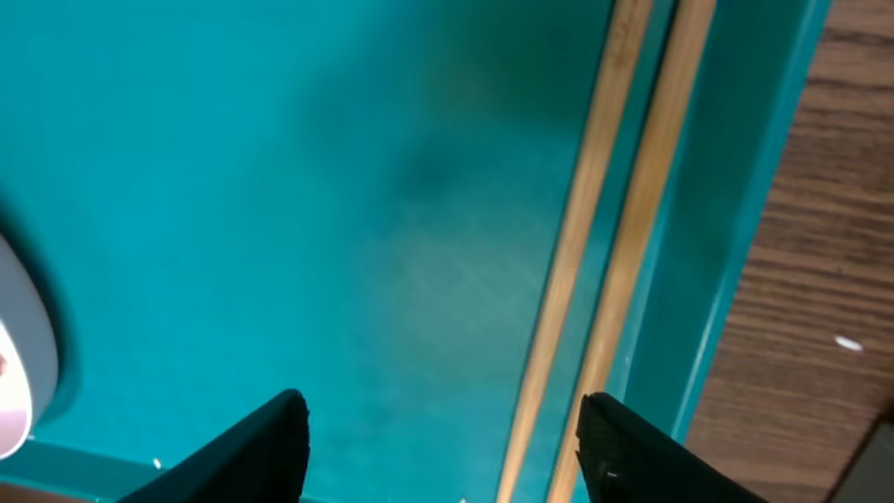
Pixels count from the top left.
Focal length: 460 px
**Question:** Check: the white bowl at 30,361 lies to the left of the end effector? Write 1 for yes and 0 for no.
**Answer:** 1

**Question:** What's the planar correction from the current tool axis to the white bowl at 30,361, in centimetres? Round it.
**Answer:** left by 15, then down by 4

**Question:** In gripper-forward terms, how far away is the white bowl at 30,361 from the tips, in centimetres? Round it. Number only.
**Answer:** 6

